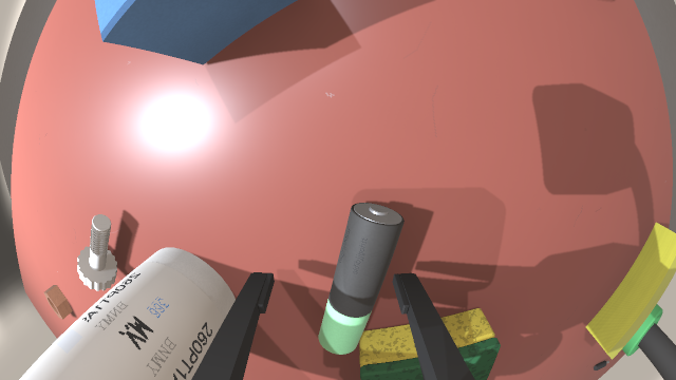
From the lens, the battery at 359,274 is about 78 mm away.
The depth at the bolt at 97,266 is 92 mm.
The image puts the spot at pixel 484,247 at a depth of 93 mm.
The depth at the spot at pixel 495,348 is 76 mm.
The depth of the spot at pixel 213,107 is 83 mm.
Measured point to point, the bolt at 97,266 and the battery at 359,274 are 149 mm apart.
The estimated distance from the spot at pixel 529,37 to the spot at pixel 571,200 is 78 mm.
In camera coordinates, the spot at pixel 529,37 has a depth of 66 mm.
